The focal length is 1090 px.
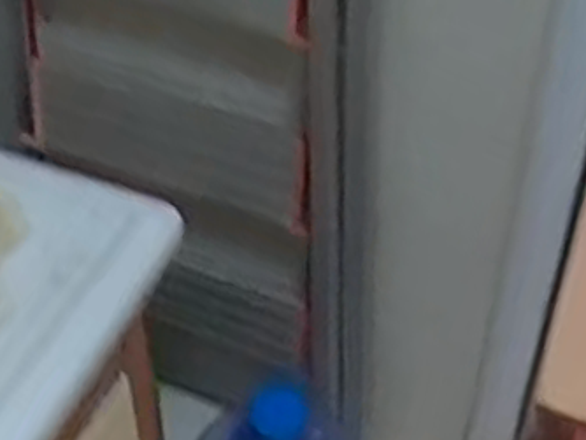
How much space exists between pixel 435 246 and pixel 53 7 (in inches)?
19.89

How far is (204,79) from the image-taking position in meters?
1.092

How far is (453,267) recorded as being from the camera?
1.282 metres

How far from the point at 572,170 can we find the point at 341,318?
31.0 centimetres

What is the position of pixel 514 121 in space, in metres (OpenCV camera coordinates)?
(0.233, -0.104, 1.164)

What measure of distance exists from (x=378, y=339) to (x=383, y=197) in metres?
0.204

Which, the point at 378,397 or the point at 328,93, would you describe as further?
the point at 378,397

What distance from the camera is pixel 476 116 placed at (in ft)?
3.769

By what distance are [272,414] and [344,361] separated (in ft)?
0.618

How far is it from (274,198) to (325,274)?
0.435 ft

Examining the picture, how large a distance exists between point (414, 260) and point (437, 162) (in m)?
0.135

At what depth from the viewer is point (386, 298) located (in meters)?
1.286

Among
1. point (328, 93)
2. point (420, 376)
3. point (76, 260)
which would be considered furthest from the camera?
point (420, 376)

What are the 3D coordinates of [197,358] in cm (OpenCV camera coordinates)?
(-13.2, 19.1, 151.4)

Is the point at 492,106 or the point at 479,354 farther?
the point at 479,354

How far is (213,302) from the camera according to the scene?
1327mm

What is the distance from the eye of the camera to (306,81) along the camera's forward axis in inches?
41.11

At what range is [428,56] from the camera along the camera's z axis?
106.5cm

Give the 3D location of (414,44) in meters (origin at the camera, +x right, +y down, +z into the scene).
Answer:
(0.117, -0.169, 1.050)

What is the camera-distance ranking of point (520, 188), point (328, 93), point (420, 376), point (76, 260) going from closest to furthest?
point (76, 260), point (328, 93), point (520, 188), point (420, 376)

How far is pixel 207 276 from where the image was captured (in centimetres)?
129.2

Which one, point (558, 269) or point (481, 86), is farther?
point (558, 269)

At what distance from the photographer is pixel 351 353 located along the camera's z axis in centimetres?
131.9
